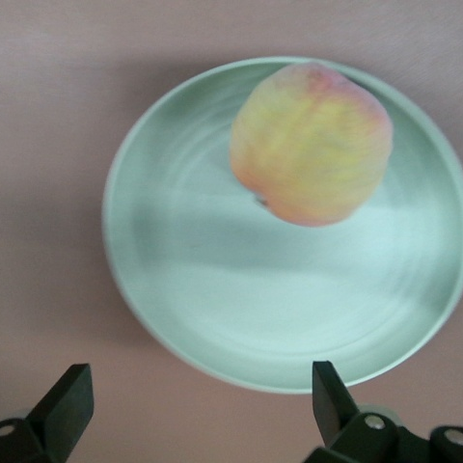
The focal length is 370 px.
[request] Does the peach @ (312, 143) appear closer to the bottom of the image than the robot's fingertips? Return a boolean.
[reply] False.
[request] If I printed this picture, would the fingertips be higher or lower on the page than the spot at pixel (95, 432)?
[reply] Higher.
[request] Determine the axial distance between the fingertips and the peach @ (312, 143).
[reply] Approx. 2.5 cm.
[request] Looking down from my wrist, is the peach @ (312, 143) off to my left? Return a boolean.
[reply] False
